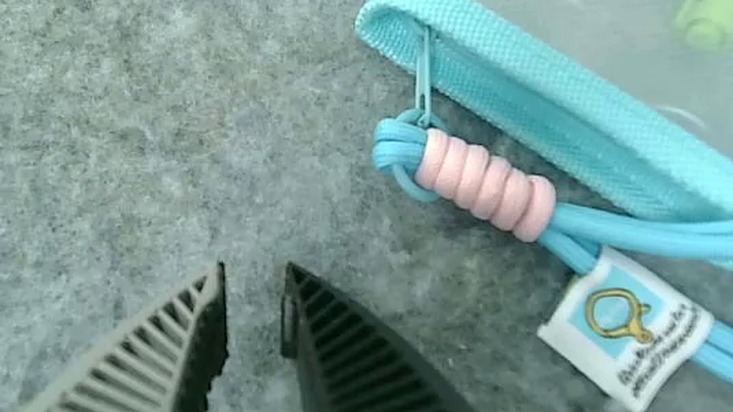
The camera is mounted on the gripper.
[request] Can u tell how long the bead is
I need it in cm. Roughly is fine.
[reply] Around 3 cm, longest side.
[request] Looking at this photo, what's the depth of the bead? I need it in cm. Roughly is fine.
[reply] Maybe 14 cm.
[request] Does the bead fit in 3 cm of space side to side? (Y/N)
[reply] Y
